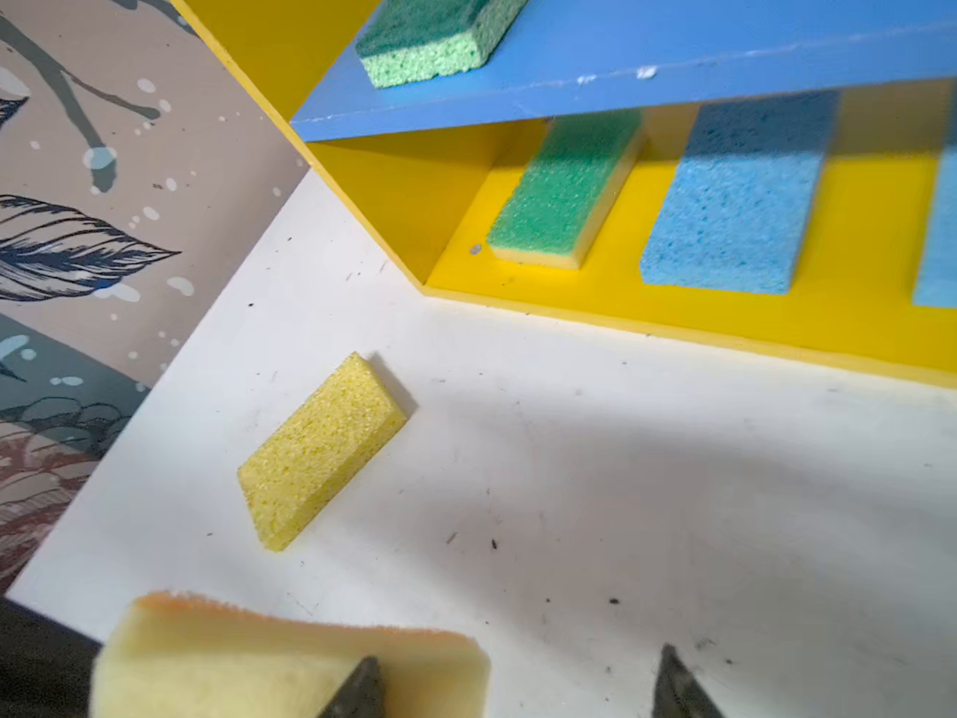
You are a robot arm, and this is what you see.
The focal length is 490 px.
With only the camera's flash lighting them and equally reflective surfaces, which should I tell someone will look dimmer, the green sponge located at (444, 18) or the small yellow sponge located at (347, 419)?
A: the green sponge B: the small yellow sponge
B
Consider two claims. First: the small yellow sponge located at (347, 419) is farther from the lens than the green sponge located at (444, 18). Second: the green sponge located at (444, 18) is farther from the lens than the small yellow sponge located at (347, 419). Which one is correct, the first claim or the second claim?
A: the second claim B: the first claim
B
To crop the green sponge located at (444, 18) out of the photo while keeping the small yellow sponge located at (347, 419), which edge should you trim from: bottom or top?
A: bottom B: top
B
